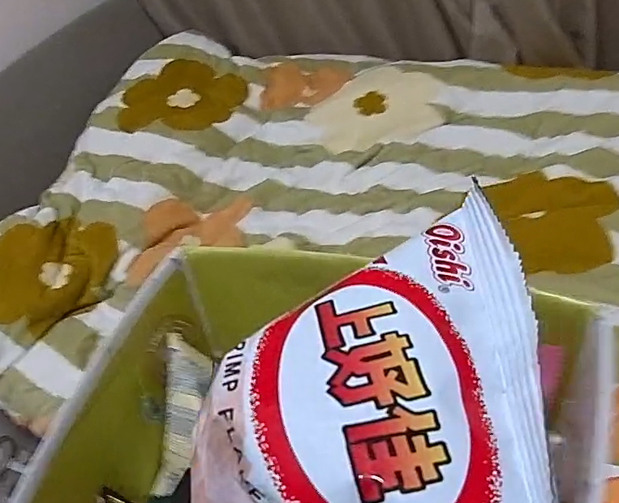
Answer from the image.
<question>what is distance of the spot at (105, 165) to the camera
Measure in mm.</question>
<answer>Roughly 997 millimetres.</answer>
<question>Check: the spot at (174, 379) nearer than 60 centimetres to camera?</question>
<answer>Yes.</answer>
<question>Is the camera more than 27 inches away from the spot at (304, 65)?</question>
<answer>Yes.</answer>
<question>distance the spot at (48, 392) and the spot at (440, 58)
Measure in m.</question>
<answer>Roughly 1.158 metres.</answer>
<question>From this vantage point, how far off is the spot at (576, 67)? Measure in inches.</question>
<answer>Roughly 38.4 inches.</answer>
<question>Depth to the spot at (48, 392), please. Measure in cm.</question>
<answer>Roughly 69.9 centimetres.</answer>
